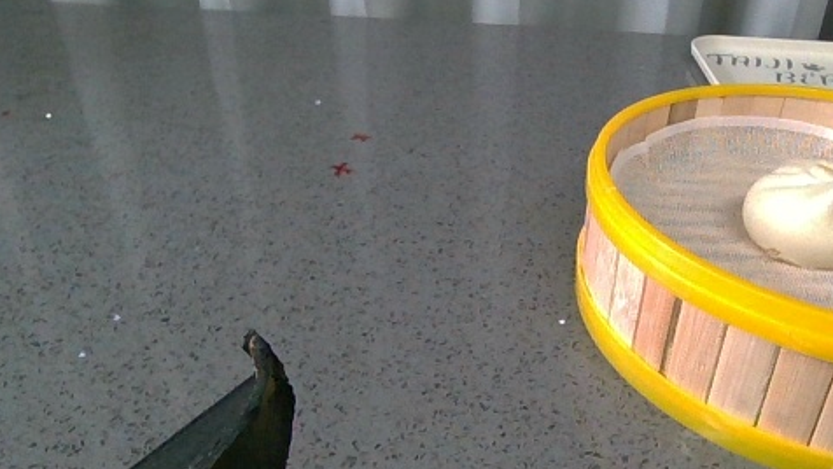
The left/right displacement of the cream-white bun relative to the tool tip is 11.6cm to the right.
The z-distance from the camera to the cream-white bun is 29.5cm.
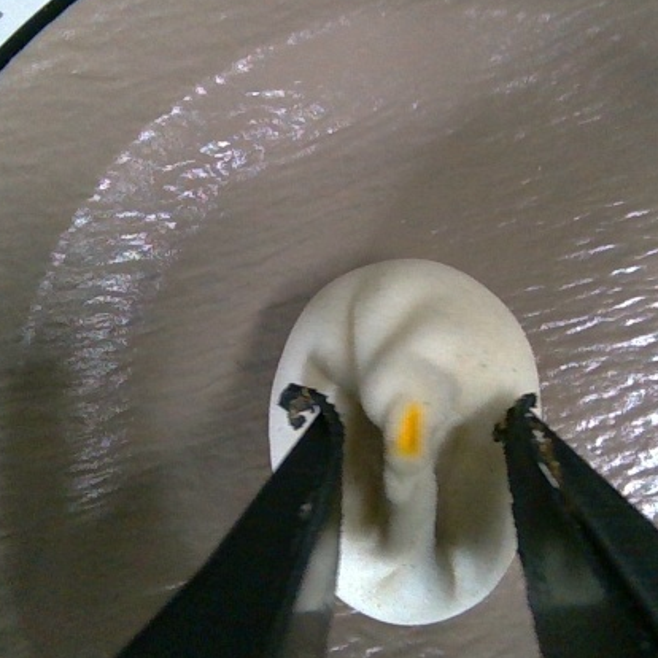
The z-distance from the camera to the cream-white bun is 9.5cm.
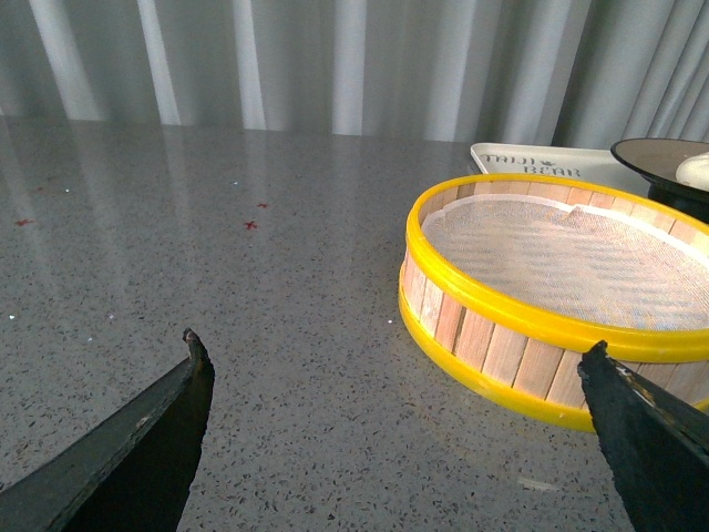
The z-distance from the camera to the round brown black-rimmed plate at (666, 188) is 40.5cm.
